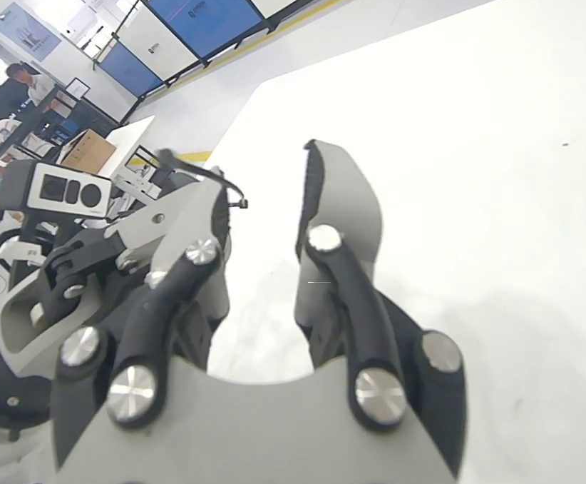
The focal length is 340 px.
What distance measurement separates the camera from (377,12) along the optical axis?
1700 millimetres

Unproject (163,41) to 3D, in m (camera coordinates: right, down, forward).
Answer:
(-1.482, -2.317, 3.238)

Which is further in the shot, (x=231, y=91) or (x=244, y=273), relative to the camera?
(x=231, y=91)

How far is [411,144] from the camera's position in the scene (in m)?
0.329

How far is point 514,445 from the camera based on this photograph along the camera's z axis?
201 mm

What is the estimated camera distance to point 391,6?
163.4 centimetres

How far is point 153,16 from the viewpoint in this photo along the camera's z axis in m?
2.943

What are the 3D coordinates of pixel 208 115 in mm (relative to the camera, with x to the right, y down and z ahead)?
(-682, -1055, 2479)

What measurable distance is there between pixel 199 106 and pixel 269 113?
2.531m

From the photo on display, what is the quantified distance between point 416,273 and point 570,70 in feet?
0.695

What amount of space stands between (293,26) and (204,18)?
3.572 ft

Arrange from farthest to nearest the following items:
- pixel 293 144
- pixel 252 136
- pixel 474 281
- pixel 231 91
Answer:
pixel 231 91
pixel 252 136
pixel 293 144
pixel 474 281

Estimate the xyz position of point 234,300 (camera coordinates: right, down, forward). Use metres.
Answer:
(-0.066, 0.062, 0.387)

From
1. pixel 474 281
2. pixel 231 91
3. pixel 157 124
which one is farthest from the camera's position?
pixel 157 124

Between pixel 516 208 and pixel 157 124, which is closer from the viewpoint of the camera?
pixel 516 208

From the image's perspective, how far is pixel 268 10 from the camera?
2.475 metres

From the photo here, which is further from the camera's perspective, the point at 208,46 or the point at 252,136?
the point at 208,46

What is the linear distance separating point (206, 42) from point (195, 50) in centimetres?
23.5

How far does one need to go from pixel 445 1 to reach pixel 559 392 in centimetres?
182.1

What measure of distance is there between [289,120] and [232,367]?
36.2 cm

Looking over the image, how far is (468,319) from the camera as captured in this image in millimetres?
237

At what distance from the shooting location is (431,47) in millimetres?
373

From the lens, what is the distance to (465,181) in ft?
0.911
